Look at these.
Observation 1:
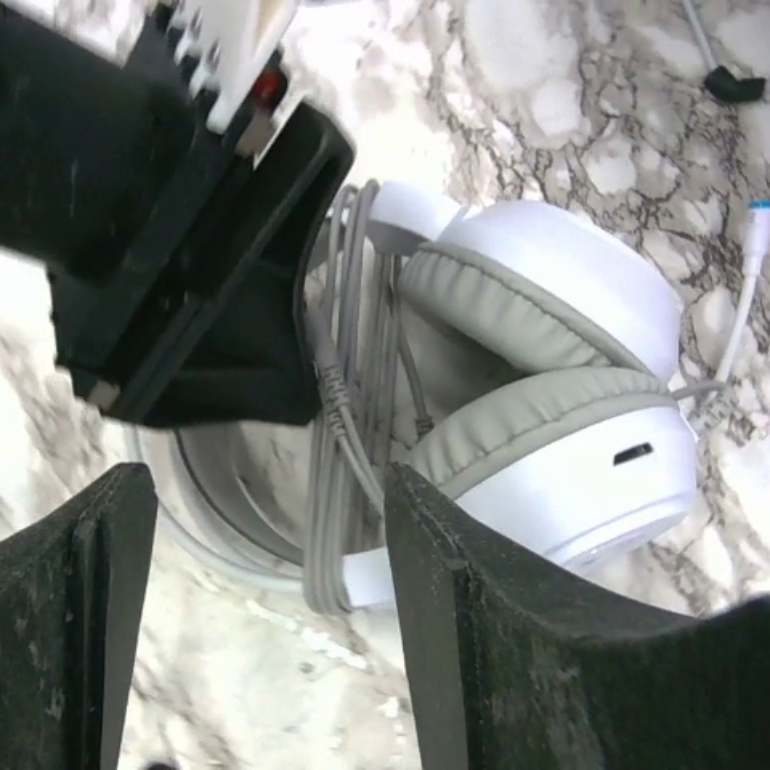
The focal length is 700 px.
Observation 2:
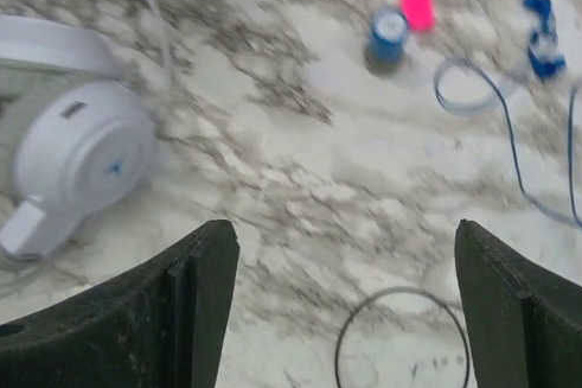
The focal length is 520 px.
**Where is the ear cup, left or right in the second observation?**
left

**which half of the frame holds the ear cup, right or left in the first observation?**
right

